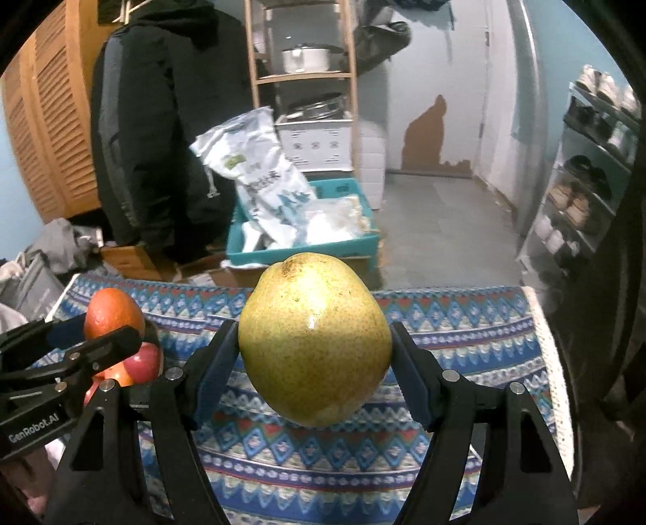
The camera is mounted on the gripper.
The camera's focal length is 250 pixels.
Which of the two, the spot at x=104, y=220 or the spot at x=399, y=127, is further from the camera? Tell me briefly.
I'd go with the spot at x=399, y=127.
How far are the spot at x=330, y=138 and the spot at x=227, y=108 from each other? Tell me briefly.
31.0 cm or so.
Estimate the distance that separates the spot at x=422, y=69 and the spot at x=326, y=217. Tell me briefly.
Somewhere around 128.2 cm.
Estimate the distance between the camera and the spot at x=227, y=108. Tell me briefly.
Estimated at 55.9 cm.
